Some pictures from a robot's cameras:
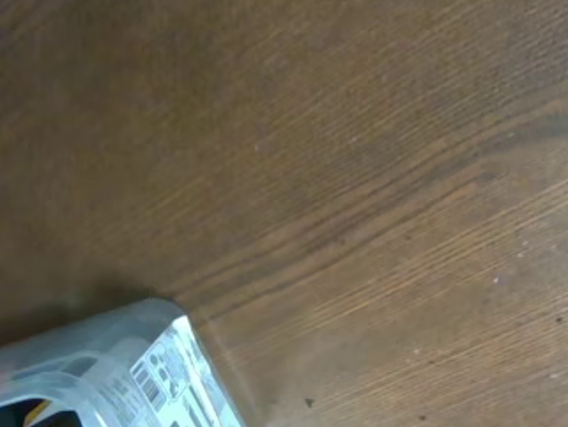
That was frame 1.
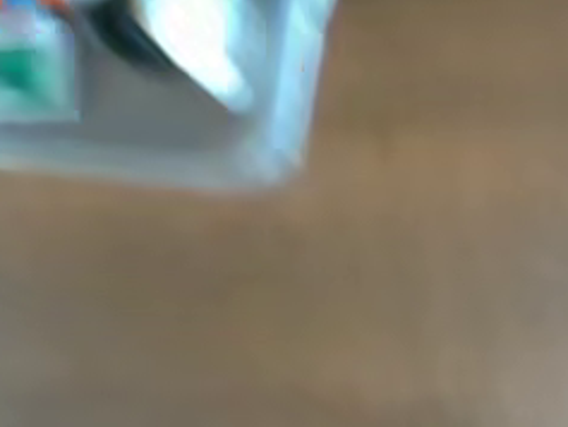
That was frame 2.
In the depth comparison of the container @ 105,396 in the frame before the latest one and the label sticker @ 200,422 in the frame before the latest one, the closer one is the container.
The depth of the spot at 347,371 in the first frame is 302 mm.
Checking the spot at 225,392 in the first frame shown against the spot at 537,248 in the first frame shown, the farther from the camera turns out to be the spot at 225,392 in the first frame shown.
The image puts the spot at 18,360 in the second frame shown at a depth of 409 mm.
